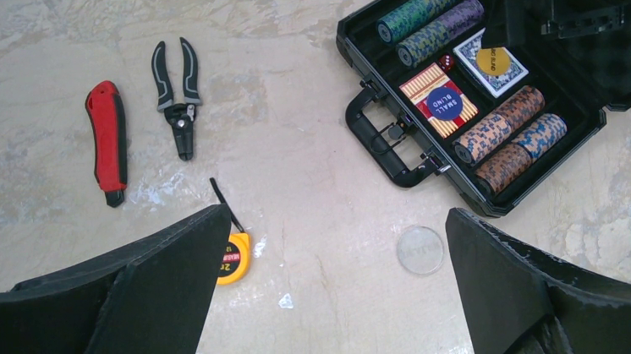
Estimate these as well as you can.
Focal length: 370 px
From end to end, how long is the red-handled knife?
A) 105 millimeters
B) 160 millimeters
B
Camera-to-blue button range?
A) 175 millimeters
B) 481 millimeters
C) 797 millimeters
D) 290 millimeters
B
